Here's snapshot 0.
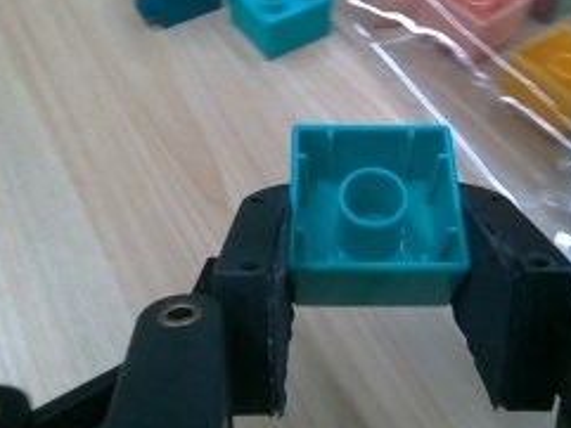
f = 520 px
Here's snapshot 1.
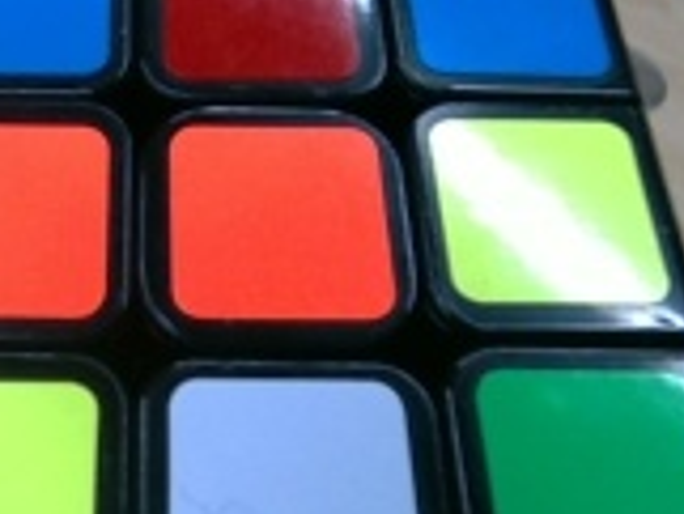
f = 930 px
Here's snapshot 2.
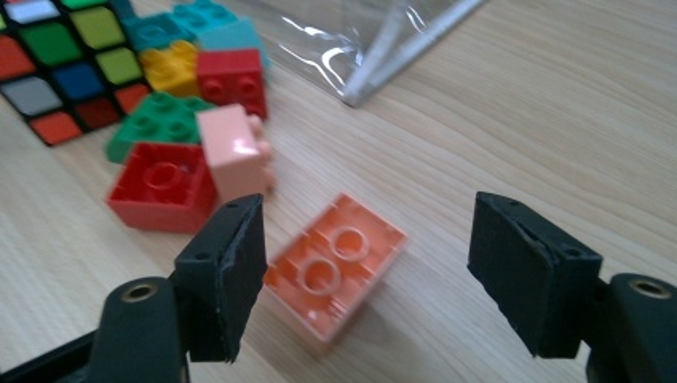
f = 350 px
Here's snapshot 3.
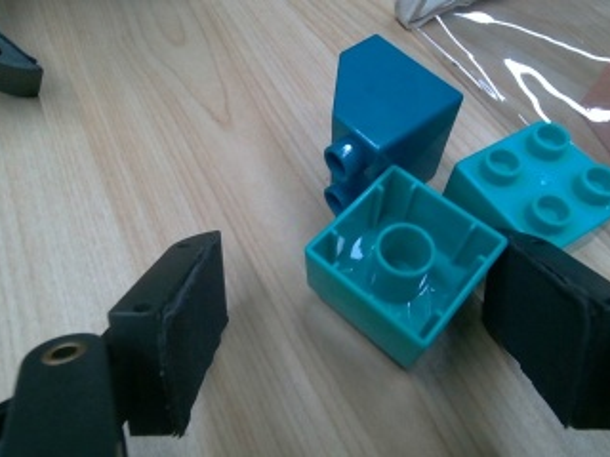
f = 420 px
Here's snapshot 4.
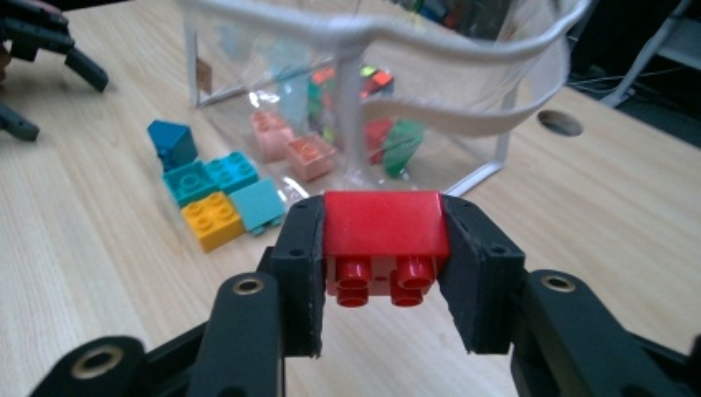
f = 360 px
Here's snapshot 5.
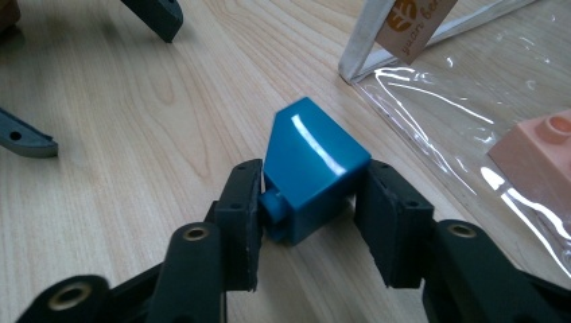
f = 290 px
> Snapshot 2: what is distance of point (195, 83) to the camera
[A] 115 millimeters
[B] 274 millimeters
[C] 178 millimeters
[C] 178 millimeters
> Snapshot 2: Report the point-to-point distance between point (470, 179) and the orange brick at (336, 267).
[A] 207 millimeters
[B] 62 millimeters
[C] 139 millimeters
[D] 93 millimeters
[D] 93 millimeters
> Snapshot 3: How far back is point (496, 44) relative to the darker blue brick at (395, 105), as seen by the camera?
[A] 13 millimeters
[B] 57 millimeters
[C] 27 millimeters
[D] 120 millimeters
[B] 57 millimeters
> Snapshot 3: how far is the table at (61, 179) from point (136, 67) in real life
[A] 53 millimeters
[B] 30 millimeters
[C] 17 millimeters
[A] 53 millimeters
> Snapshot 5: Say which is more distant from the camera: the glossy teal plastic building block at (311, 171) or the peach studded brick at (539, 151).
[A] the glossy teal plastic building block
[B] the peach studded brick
[B] the peach studded brick
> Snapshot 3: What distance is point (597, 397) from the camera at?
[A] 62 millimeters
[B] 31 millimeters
[A] 62 millimeters
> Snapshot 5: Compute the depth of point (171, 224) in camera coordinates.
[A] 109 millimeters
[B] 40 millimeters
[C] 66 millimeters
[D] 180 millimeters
[A] 109 millimeters
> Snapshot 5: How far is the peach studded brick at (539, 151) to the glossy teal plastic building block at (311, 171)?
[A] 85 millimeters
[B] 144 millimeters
[A] 85 millimeters
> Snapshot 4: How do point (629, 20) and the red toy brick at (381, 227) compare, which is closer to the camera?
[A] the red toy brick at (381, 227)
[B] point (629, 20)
[A] the red toy brick at (381, 227)
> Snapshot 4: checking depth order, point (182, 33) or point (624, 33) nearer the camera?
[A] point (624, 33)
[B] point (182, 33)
[B] point (182, 33)
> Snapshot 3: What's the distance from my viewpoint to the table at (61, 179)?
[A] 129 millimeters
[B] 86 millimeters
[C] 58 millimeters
[A] 129 millimeters
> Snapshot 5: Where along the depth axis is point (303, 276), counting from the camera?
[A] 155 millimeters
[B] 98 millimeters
[B] 98 millimeters
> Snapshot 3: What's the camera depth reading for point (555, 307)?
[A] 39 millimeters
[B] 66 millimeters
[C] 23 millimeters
[B] 66 millimeters
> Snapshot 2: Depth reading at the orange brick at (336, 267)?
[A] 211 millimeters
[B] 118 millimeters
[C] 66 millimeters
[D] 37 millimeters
[B] 118 millimeters
